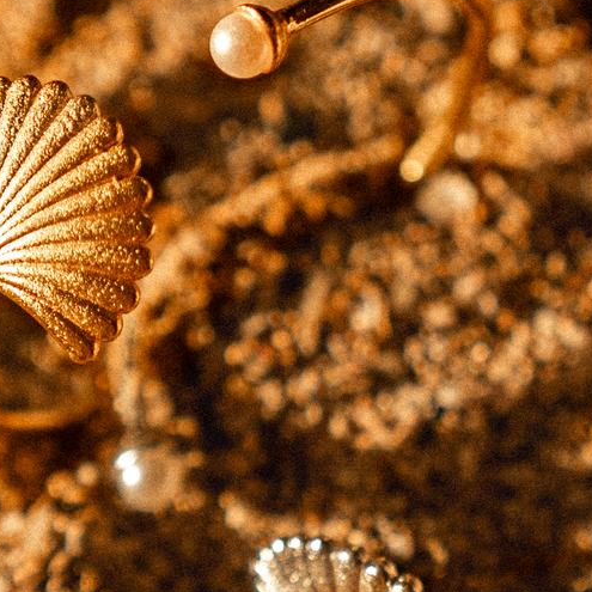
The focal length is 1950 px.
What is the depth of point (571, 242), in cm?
8.0
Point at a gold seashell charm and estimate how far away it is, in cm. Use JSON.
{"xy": [35, 223], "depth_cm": 6.8}
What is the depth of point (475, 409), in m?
0.077
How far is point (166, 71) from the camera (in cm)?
8.2
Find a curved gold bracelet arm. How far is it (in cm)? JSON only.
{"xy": [281, 24], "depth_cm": 6.6}
